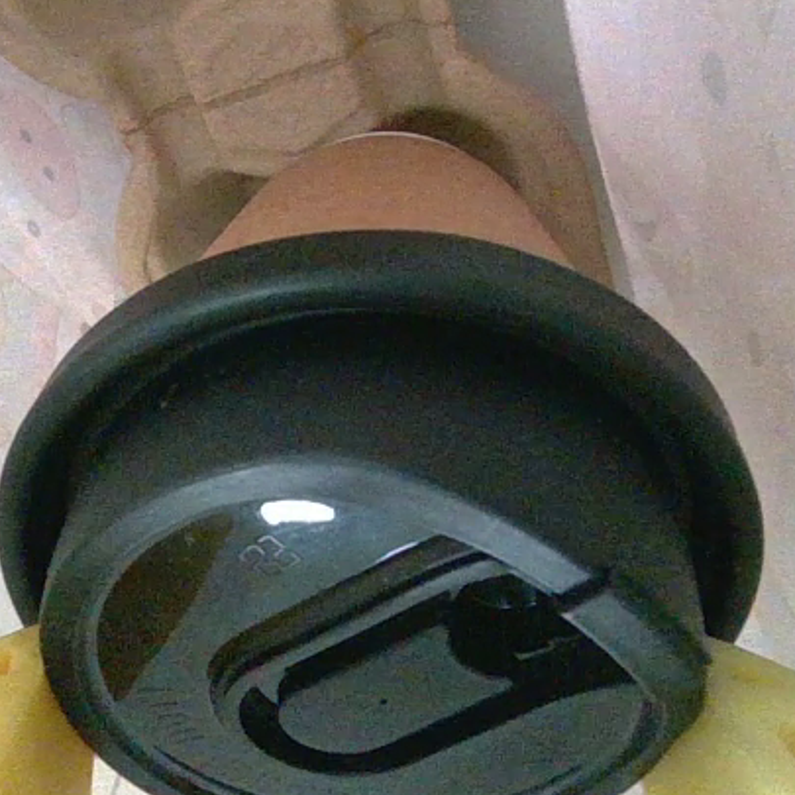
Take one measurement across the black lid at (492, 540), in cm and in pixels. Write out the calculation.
Real span ≈ 8.8 cm
Endpoints: (0, 540), (760, 540)
Apparent span = 760 − 0 = 760 px
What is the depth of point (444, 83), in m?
0.178
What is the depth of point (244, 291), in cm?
7.5
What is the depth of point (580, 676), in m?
0.081
